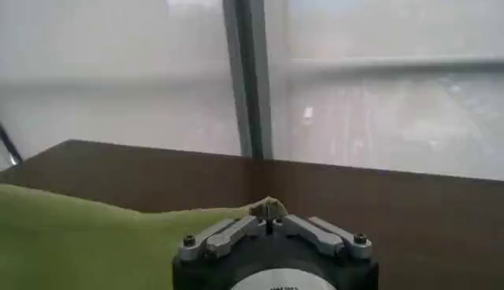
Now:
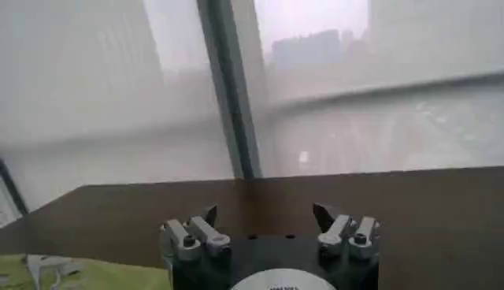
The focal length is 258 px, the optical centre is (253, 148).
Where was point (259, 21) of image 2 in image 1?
out of view
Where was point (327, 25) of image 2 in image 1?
out of view
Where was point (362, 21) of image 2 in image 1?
out of view
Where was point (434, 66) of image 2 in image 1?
out of view
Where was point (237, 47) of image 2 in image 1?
out of view
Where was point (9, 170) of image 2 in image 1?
out of view
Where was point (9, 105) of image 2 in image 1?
out of view
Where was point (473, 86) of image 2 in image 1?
out of view
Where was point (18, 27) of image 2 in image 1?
out of view
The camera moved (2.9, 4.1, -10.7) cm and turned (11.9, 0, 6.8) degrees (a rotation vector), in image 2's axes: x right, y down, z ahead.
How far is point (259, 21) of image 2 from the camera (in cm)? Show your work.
Same point in image 1: out of view, so can't triangulate
Estimated depth ≈ 68.6 cm
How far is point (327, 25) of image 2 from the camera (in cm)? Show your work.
Same point in image 1: out of view, so can't triangulate
Estimated depth ≈ 64.6 cm
